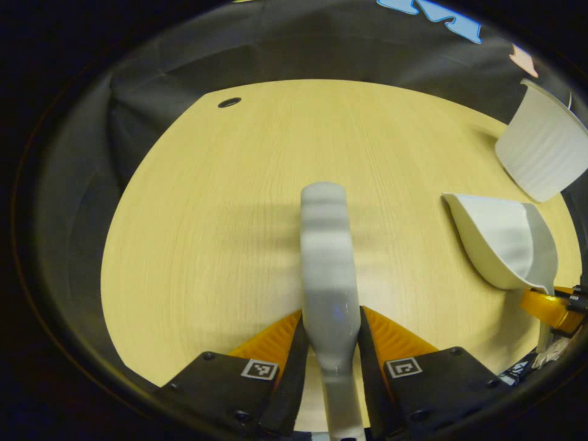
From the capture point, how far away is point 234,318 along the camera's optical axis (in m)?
0.157

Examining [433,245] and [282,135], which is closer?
[433,245]

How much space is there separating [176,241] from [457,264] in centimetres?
32.3

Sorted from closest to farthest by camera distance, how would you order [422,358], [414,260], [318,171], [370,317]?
[422,358] < [370,317] < [414,260] < [318,171]

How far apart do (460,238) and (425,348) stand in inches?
6.70

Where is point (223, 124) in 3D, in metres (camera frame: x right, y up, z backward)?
(-0.142, 0.204, -0.317)

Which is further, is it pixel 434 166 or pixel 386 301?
pixel 434 166

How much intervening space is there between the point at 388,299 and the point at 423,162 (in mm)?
222

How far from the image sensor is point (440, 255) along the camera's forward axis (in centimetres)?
16.2

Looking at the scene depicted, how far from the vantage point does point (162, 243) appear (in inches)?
8.12

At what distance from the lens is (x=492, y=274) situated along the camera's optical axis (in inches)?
4.66

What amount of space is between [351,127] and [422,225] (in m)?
0.208

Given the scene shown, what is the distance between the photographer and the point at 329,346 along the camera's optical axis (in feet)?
0.312

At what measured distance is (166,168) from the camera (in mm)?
276

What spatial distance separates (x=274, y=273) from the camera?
17.5 cm

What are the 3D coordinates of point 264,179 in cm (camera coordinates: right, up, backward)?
(-3.7, 5.7, -23.3)

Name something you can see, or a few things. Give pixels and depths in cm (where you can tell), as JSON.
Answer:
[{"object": "bin", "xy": [545, 149]}, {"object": "wooden desktop", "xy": [208, 214], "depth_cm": 21.8}, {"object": "small grey broom", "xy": [325, 258]}, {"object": "grey dustpan", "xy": [505, 239]}]

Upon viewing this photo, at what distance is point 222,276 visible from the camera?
17.9cm
